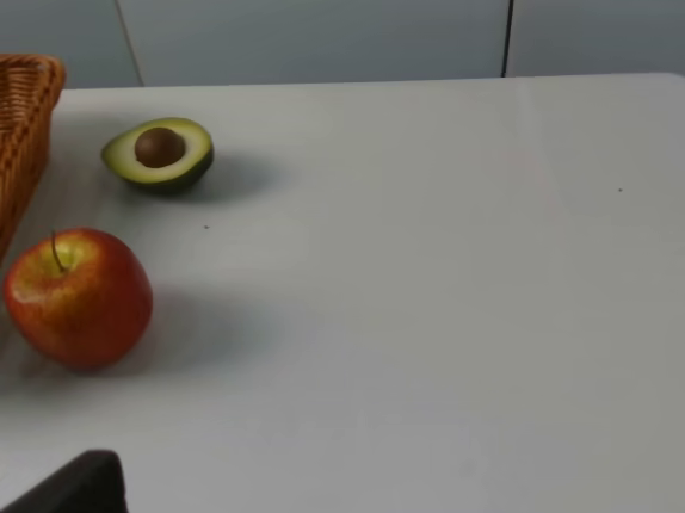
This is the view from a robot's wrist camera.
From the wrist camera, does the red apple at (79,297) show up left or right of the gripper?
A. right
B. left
B.
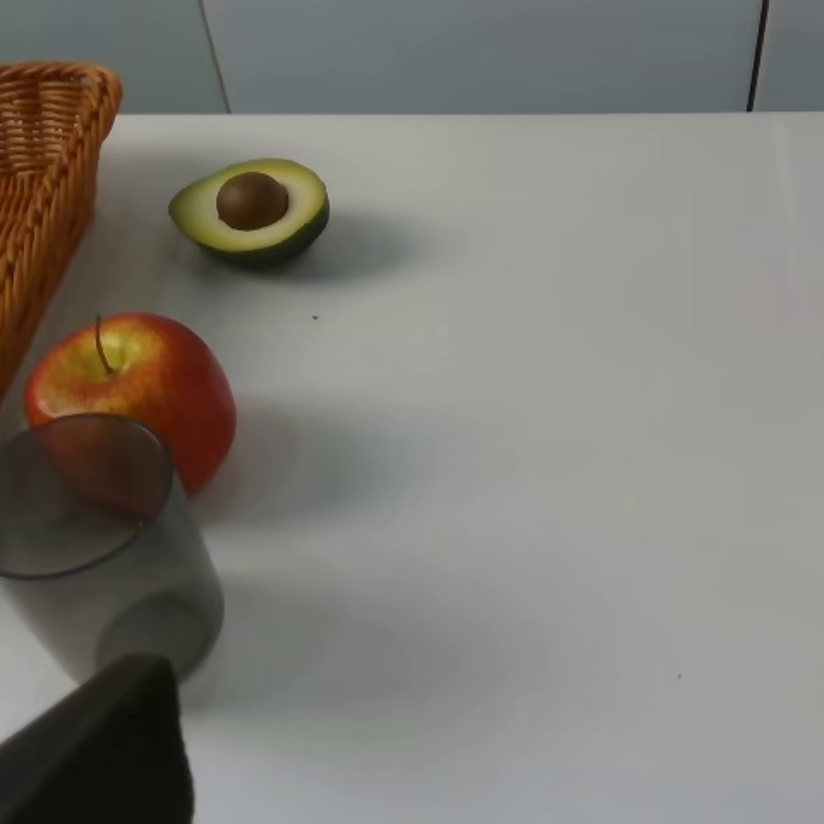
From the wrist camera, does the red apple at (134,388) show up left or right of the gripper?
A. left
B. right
A.
